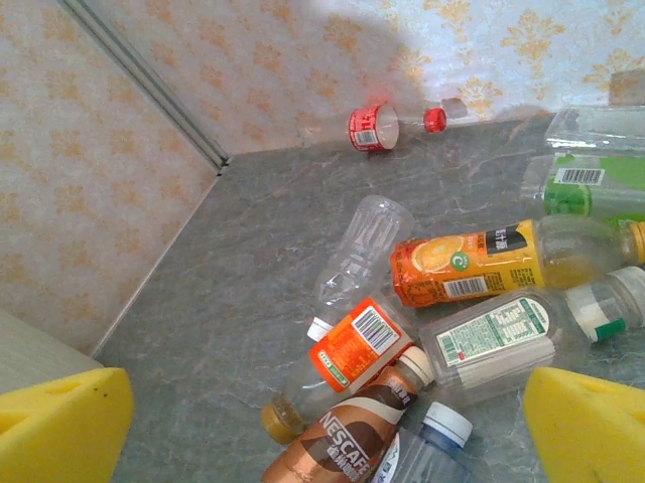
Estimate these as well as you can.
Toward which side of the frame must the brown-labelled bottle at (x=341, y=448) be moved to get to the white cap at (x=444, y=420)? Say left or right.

right

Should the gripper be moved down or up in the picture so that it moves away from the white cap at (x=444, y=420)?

up

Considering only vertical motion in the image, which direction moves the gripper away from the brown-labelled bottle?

up

